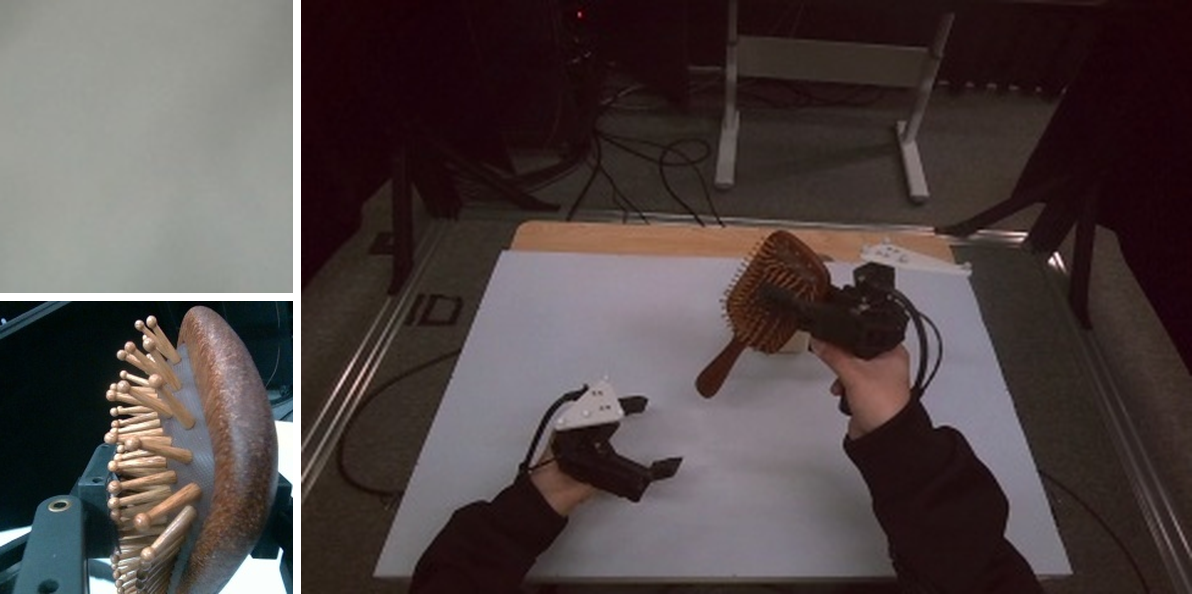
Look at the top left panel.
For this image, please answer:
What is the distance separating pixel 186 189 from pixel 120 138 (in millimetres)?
27

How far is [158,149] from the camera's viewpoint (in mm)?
204

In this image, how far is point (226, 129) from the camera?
0.710 feet

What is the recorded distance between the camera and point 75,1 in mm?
238

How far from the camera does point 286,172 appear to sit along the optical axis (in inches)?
8.33

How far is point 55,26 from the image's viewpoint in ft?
0.743

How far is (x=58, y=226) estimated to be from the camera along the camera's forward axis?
17.8 cm

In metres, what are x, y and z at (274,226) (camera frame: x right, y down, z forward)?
(0.038, 0.024, 0.197)

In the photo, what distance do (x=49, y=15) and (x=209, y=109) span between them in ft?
0.227

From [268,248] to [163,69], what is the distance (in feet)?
0.242

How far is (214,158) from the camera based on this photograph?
208 mm

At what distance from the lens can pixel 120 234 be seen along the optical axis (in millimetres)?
181

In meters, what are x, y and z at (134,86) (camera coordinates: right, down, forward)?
(-0.005, -0.021, 0.218)

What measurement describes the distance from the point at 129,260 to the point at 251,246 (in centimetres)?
3.8

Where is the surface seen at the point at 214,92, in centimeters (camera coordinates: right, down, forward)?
(2.4, -2.0, 22.6)

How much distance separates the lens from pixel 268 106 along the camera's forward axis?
22.8cm
